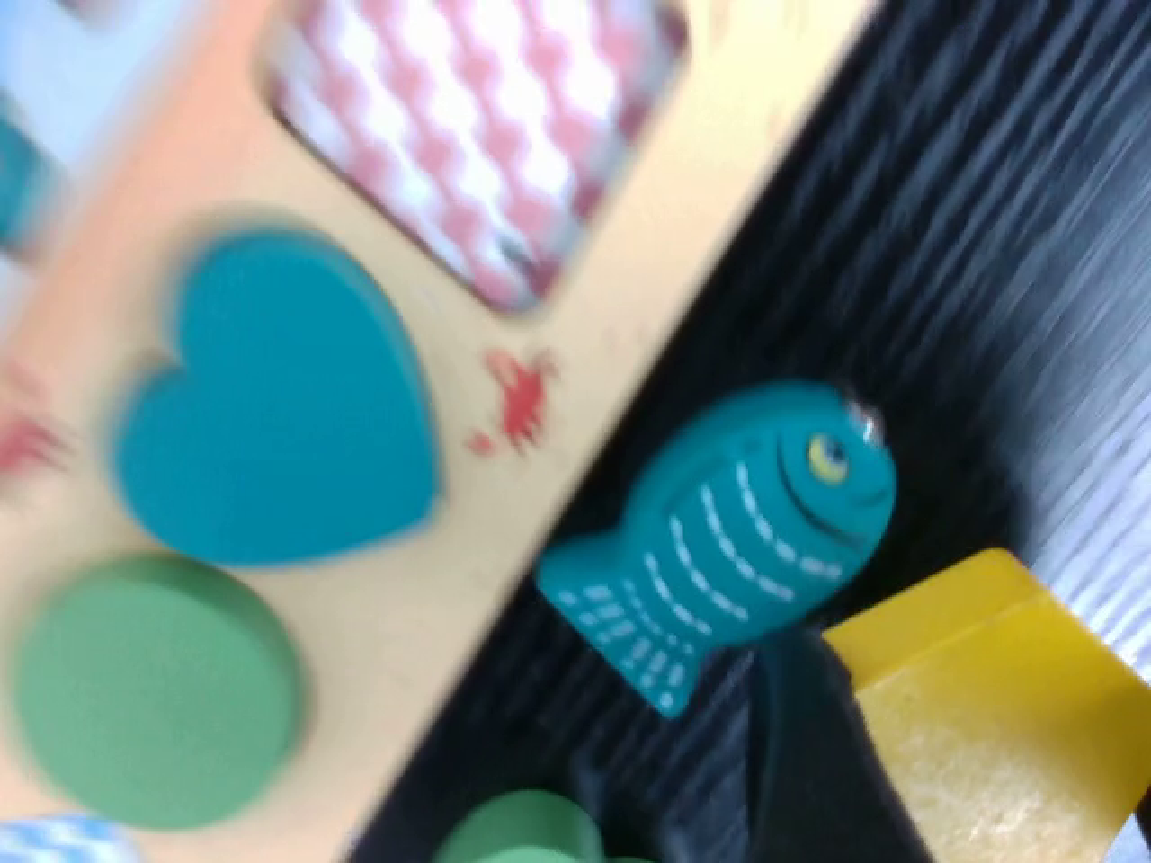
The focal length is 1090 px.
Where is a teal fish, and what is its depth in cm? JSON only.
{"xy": [738, 538], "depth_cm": 12.8}
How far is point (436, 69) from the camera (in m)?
0.110
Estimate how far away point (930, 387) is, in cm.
12.8
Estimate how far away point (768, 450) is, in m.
0.125
